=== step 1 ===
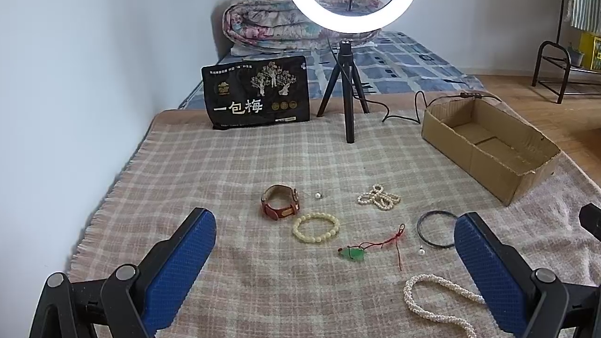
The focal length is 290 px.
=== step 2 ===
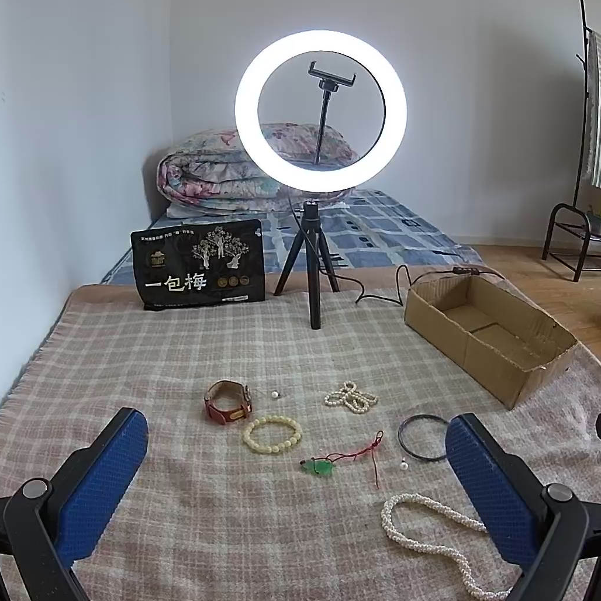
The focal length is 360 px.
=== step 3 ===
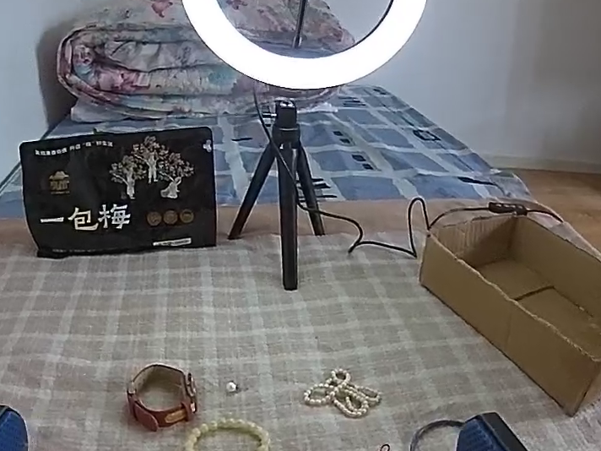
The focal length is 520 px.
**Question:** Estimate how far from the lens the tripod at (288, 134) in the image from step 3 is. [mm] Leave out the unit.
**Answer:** 562

